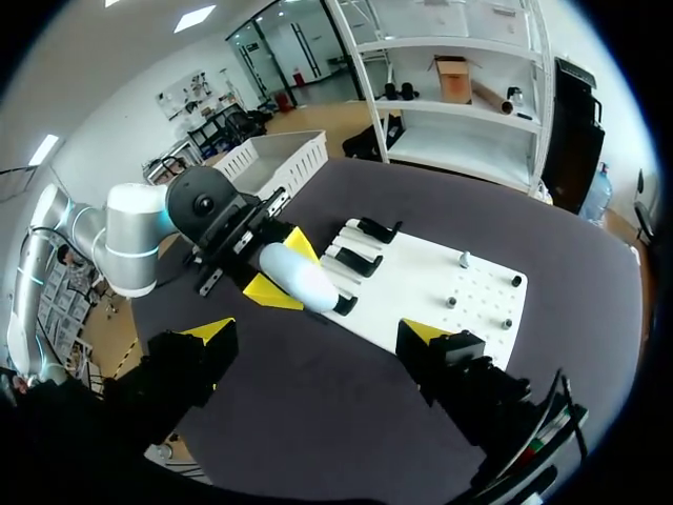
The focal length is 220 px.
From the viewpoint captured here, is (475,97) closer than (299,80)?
Yes

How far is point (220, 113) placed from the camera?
283.5cm

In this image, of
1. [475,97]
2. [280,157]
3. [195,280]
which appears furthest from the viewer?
[475,97]

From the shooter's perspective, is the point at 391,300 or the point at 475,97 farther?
the point at 475,97

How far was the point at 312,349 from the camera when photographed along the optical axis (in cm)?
26.3

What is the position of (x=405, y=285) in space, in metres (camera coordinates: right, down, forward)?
(0.104, 0.051, 0.266)

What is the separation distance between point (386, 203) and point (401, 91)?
4.555 ft

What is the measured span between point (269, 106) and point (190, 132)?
70.78 inches

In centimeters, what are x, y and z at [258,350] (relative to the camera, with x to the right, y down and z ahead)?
(-9.3, 15.1, 28.4)

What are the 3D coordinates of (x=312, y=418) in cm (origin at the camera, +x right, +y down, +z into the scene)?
(-1.2, 20.4, 20.4)

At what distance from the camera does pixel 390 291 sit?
26.8cm

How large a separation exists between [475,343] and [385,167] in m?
0.439

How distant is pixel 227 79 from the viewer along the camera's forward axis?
10.904ft

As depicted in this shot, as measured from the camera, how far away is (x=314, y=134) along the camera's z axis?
0.507 metres

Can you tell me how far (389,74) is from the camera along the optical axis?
1305 mm

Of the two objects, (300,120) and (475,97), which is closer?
(475,97)

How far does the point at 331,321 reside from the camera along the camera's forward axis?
0.280m

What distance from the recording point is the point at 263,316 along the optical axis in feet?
1.045

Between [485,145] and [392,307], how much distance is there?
173.9 centimetres

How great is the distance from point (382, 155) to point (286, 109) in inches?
133.29

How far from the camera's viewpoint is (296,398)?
0.742ft

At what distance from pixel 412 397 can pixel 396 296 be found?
127 mm

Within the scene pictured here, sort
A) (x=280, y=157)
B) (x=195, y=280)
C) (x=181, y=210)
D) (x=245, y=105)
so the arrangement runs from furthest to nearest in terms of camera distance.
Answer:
(x=245, y=105)
(x=280, y=157)
(x=195, y=280)
(x=181, y=210)
